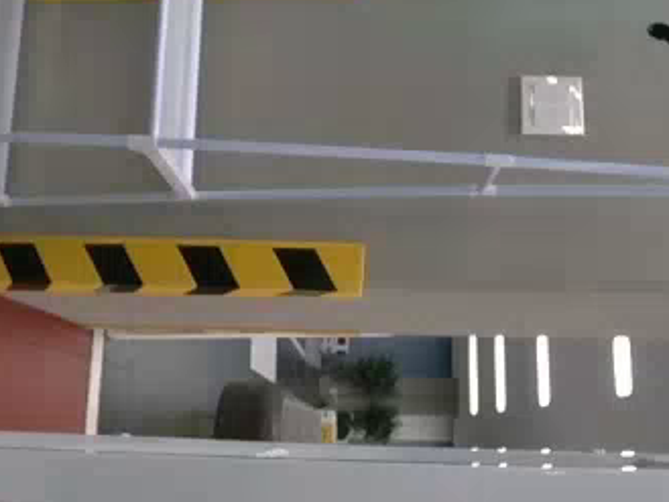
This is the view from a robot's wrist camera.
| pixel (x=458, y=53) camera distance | 1043 mm |
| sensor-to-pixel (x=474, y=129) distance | 1024 mm |
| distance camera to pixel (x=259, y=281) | 1054 mm |
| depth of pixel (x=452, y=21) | 1048 mm |
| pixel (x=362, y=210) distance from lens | 1046 mm |
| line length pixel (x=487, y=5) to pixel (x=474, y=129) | 167 mm |
